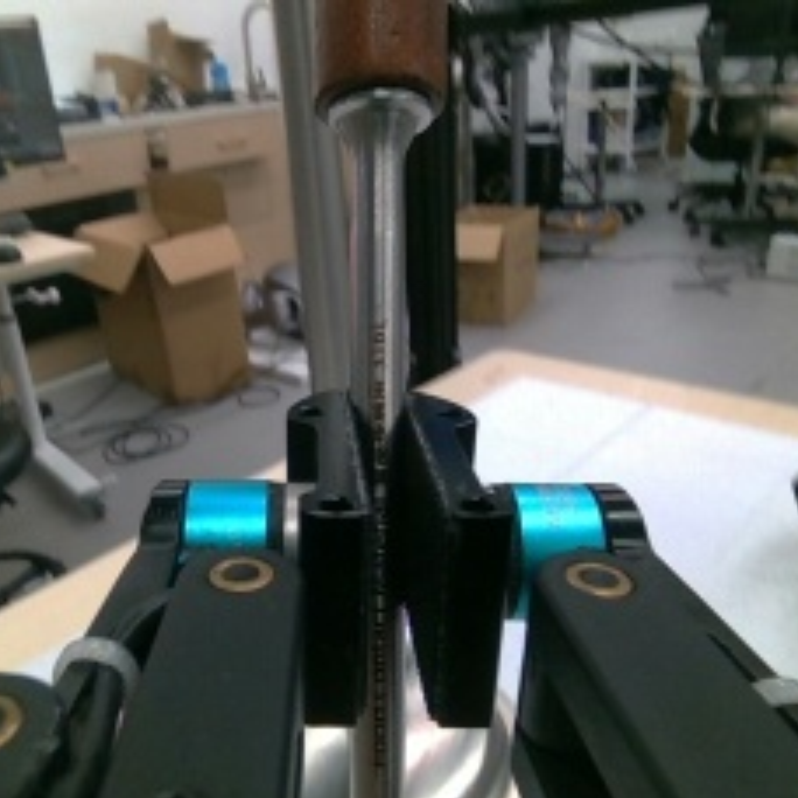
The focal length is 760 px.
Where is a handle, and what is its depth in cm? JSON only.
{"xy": [383, 47], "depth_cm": 10.7}
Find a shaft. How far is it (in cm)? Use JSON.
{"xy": [372, 264], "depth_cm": 11.0}
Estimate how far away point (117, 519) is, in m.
1.859
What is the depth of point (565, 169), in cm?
441.1
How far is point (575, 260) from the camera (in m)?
3.652
